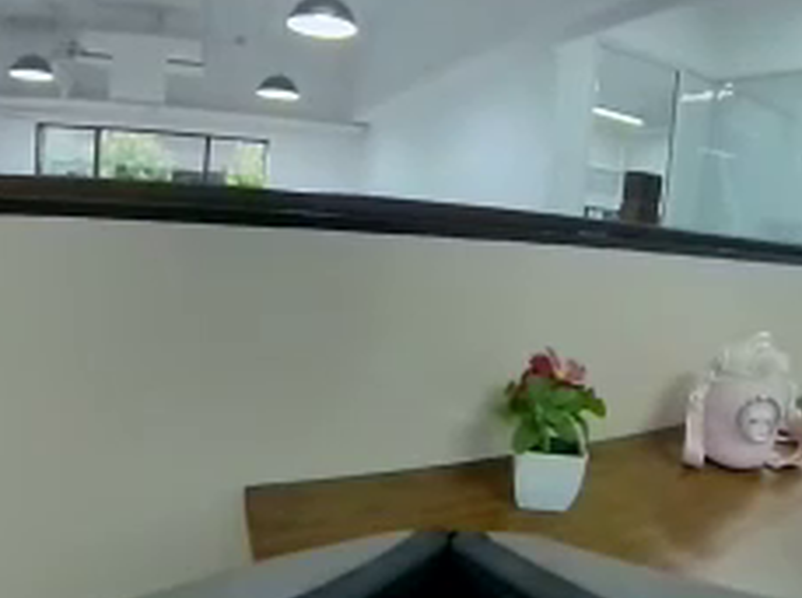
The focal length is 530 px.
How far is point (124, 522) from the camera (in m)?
0.436
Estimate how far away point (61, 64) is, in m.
4.576
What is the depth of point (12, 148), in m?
4.432
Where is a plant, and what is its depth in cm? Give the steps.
Pixel: (551, 400)
Edges: (502, 402), (600, 402)
Size in pixels = 600 − 502 = 98 px
True size ≈ 9.7 cm
Distance from the camera = focal length × true size ÷ size in pixels = 530 × 9.7 ÷ 98 = 52.5 cm
